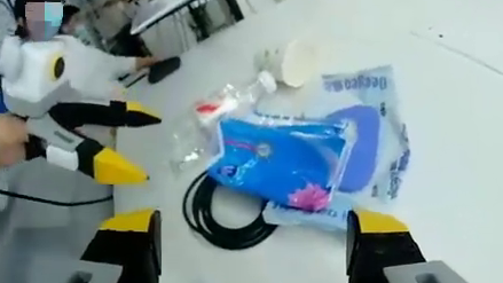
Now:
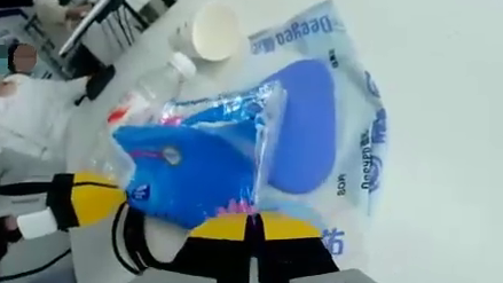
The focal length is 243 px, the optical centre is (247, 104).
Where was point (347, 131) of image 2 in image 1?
[383, 158]
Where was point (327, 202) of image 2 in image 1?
[364, 199]
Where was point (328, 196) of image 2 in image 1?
[365, 196]
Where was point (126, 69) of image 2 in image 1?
[198, 68]
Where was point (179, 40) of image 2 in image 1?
[266, 62]
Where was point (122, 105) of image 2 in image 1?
[212, 101]
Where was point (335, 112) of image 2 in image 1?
[378, 146]
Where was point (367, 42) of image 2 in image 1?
[407, 103]
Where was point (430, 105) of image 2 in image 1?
[438, 155]
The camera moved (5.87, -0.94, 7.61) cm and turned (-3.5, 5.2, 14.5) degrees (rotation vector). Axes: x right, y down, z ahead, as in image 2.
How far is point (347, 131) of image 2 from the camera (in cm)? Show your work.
In image 1: (383, 158)
Lens distortion: too large to triangulate
Depth by eye ≈ 14.8 cm
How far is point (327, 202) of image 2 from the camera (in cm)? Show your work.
In image 1: (364, 199)
Lens distortion: too large to triangulate
Depth by eye ≈ 12.8 cm
